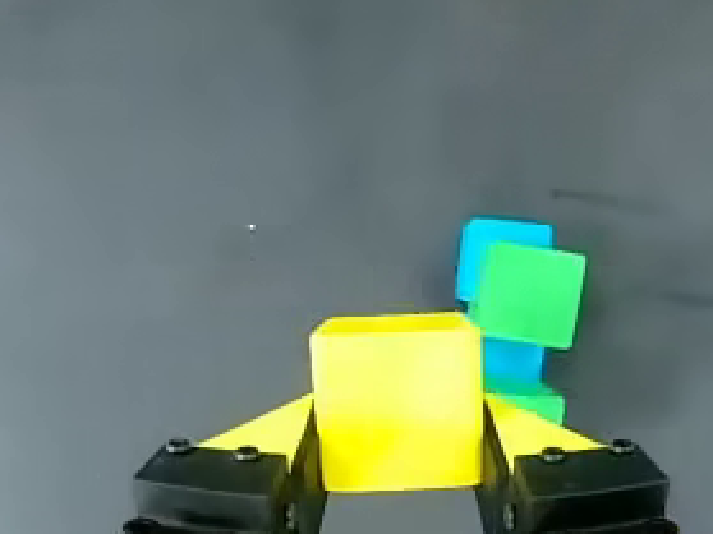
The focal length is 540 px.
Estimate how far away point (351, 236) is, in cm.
21.8
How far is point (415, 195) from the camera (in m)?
0.221
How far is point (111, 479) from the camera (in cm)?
20.1
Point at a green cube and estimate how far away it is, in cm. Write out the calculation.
Location: (532, 287)
Endpoints: (519, 342), (535, 246)
Apparent size = √((535 - 519)² + (342 - 246)²) = 97 px
True size ≈ 2.9 cm
Depth = focal length · true size / apparent size = 540 · 2.9 / 97 = 16.1 cm
